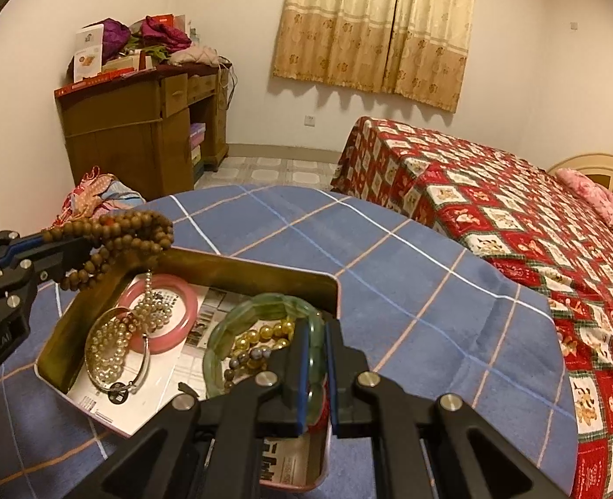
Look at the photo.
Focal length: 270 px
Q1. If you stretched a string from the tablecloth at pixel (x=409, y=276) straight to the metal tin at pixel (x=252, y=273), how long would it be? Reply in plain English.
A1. The 3D distance between the tablecloth at pixel (x=409, y=276) and the metal tin at pixel (x=252, y=273) comes to 17 cm.

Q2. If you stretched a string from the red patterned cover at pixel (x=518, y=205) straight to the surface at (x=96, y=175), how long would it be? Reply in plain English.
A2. The 3D distance between the red patterned cover at pixel (x=518, y=205) and the surface at (x=96, y=175) comes to 149 cm.

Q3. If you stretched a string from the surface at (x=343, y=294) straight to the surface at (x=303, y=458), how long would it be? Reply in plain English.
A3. The 3D distance between the surface at (x=343, y=294) and the surface at (x=303, y=458) comes to 15 cm.

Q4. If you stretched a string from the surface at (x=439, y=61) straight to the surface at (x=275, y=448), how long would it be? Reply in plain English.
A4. The 3D distance between the surface at (x=439, y=61) and the surface at (x=275, y=448) comes to 239 cm.

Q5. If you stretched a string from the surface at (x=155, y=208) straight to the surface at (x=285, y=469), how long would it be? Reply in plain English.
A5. The 3D distance between the surface at (x=155, y=208) and the surface at (x=285, y=469) comes to 33 cm.

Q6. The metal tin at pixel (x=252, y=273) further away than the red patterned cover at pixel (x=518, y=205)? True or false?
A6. False.

